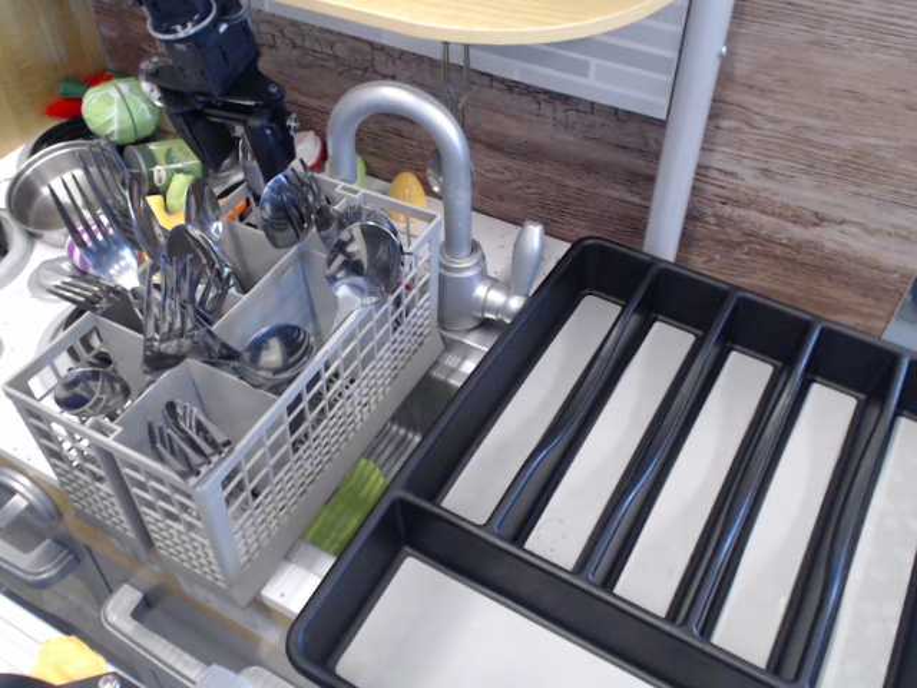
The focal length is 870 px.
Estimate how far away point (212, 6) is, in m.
0.49
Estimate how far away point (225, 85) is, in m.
0.52
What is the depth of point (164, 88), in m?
0.56
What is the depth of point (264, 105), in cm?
52.6
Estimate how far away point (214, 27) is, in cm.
50.2
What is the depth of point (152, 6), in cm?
47.8
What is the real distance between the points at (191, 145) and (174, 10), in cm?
10.7
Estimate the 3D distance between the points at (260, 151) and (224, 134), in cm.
6.3
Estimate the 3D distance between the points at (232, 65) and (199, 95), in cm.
2.7
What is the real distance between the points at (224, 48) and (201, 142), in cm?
7.9
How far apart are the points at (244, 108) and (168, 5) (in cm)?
7.7
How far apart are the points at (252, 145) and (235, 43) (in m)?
0.06
